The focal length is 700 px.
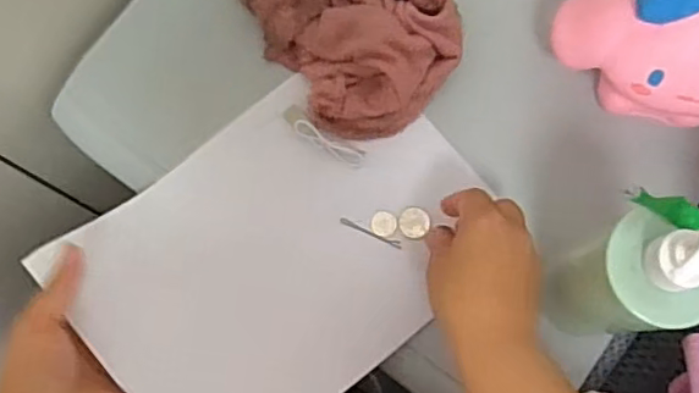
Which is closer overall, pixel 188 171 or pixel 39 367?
pixel 39 367

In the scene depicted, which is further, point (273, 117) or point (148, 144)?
point (148, 144)

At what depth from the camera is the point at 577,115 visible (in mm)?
545

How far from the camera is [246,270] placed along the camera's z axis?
1.718ft

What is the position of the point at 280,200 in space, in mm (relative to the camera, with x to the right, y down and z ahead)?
(-52, 4, 531)

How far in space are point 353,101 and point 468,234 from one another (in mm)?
153

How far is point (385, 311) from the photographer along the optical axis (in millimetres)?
511

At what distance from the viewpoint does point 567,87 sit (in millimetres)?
548

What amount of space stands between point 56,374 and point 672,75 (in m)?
0.426

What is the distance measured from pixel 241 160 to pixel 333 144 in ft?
0.229

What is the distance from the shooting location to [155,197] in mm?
522

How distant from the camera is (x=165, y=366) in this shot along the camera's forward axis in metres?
0.503

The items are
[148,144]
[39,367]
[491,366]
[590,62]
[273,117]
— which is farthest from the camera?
[148,144]

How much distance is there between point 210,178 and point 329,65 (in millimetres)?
122

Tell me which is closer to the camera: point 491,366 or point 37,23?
point 491,366

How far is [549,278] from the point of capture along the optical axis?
0.522 meters

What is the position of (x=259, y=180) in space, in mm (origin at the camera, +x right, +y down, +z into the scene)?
(-67, -12, 532)

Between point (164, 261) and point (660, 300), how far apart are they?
0.334 metres

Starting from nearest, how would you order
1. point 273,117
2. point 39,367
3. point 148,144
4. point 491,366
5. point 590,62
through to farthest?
point 491,366 → point 39,367 → point 590,62 → point 273,117 → point 148,144

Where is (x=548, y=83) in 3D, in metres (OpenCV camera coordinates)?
(0.155, -0.088, 0.550)

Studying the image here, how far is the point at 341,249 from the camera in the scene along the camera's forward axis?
52.3cm

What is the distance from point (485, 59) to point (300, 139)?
16.2 centimetres

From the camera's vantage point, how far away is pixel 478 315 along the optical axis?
388 millimetres
